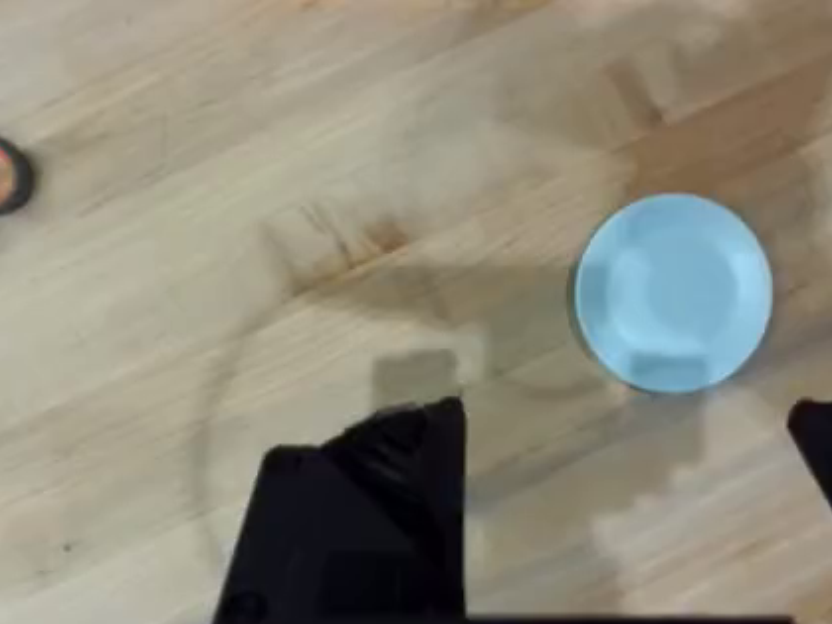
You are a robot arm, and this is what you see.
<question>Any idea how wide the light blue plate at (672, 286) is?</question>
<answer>11.6 cm</answer>
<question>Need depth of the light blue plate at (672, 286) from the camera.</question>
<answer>41.9 cm</answer>
